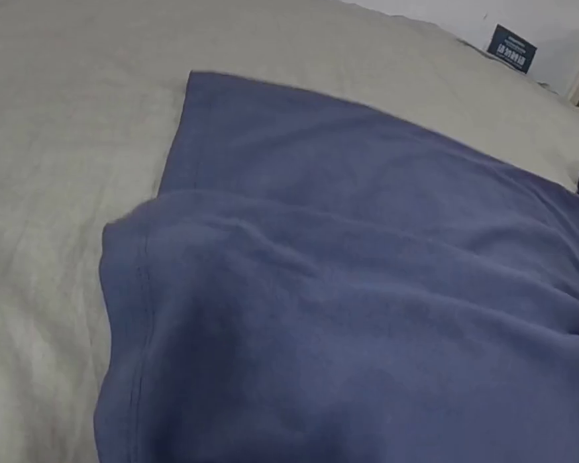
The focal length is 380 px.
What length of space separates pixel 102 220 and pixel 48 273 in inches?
1.62

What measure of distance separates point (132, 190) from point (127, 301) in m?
0.077

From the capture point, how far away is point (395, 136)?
323 mm

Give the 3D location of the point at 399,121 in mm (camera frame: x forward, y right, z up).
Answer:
(346, 104, 106)

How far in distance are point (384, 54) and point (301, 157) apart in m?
0.353

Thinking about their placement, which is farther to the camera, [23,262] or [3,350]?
[23,262]

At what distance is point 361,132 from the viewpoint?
308 mm

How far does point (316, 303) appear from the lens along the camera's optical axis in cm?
18.3

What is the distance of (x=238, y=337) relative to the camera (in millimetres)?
153

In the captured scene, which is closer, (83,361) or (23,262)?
(83,361)

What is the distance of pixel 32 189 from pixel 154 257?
0.096 m

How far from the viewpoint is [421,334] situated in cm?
19.9

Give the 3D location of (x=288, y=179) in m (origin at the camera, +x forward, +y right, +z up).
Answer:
(0.236, 0.000, 0.032)

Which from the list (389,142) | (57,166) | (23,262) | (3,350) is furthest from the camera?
(389,142)

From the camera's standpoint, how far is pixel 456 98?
0.467 metres

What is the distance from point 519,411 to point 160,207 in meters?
0.238

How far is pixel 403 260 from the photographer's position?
21.6 centimetres

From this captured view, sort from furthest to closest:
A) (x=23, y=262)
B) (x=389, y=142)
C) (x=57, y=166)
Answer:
(x=389, y=142) → (x=57, y=166) → (x=23, y=262)

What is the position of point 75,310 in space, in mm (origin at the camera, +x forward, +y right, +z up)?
(138, -90, -30)

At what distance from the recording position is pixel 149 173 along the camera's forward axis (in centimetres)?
21.0

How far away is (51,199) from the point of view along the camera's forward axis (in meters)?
0.179

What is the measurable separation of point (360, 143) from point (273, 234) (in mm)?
137
